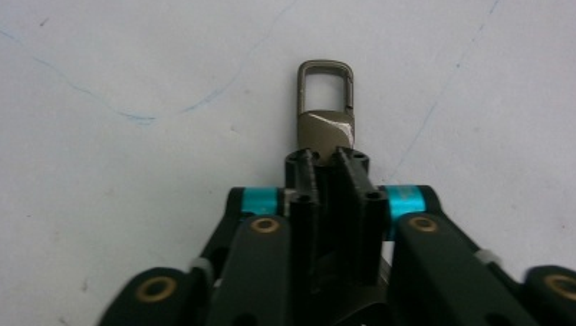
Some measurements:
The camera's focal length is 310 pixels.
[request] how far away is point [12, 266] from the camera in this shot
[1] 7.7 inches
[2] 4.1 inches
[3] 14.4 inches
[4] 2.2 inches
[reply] [2]
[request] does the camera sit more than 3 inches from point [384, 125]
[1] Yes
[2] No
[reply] [1]
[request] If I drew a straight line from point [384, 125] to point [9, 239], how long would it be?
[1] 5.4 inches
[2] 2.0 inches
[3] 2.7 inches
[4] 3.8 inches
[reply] [1]
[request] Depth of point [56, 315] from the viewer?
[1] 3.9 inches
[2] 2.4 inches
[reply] [1]
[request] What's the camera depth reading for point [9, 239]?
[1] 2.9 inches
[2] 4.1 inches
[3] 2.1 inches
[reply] [2]
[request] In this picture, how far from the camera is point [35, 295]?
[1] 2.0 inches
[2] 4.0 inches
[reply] [2]
